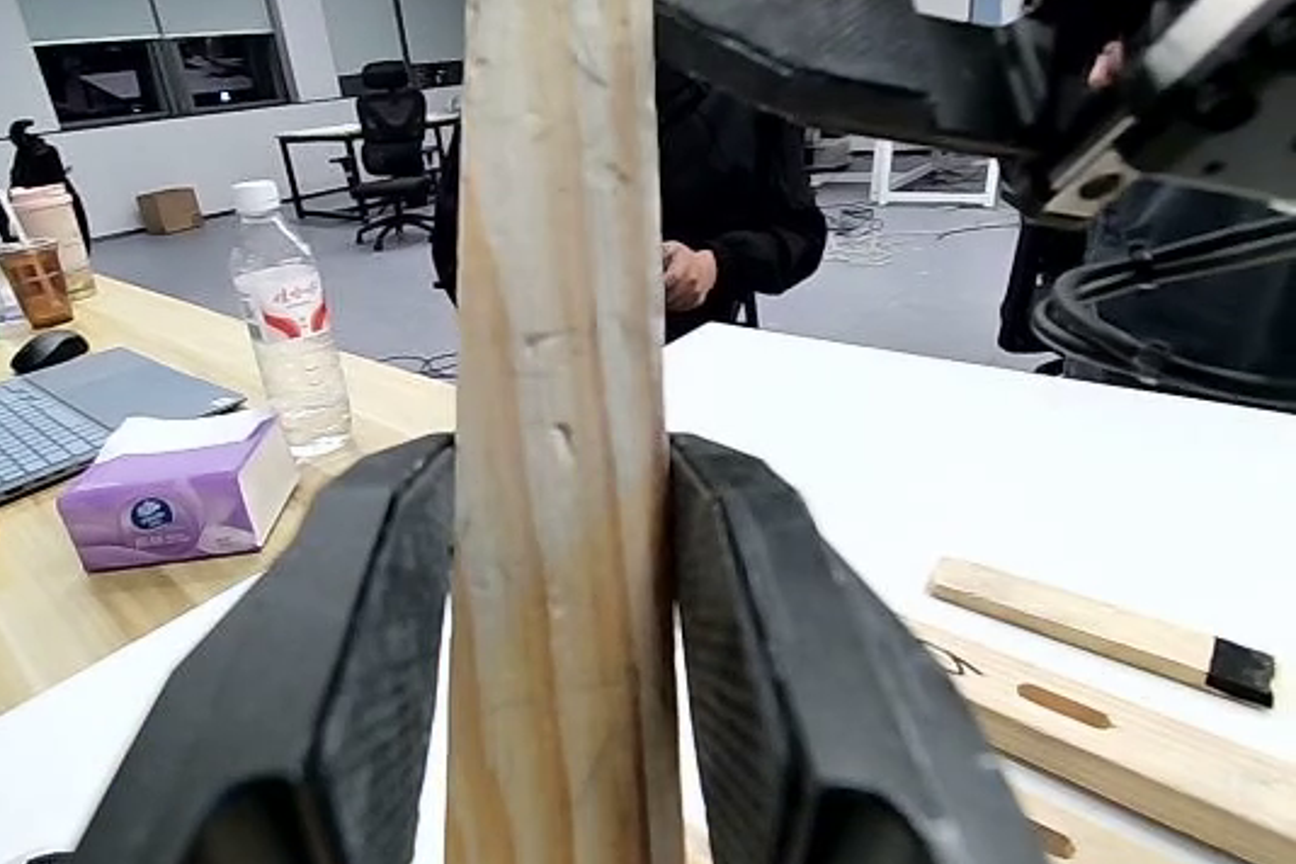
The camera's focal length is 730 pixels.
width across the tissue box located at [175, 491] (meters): 0.10
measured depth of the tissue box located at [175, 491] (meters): 0.47
